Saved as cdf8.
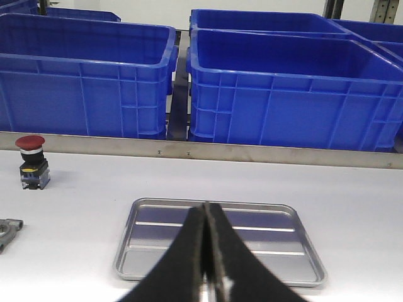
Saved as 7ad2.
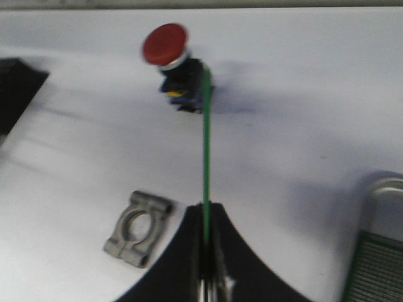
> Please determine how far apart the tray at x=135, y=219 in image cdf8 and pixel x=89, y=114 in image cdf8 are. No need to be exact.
25 cm
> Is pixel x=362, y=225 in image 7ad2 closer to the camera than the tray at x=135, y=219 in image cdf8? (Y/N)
Y
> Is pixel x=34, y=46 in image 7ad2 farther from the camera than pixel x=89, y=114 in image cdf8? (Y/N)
N
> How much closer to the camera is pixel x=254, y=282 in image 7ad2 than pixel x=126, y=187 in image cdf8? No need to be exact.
43 cm
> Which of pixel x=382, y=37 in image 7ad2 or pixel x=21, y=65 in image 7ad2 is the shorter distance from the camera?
pixel x=382, y=37 in image 7ad2
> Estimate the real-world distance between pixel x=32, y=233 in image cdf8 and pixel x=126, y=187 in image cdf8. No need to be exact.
15 cm
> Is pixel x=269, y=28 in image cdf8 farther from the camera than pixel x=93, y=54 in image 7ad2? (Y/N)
Y
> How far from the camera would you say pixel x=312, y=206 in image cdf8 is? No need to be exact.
49 cm
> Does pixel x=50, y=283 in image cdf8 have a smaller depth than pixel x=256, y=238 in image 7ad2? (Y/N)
N
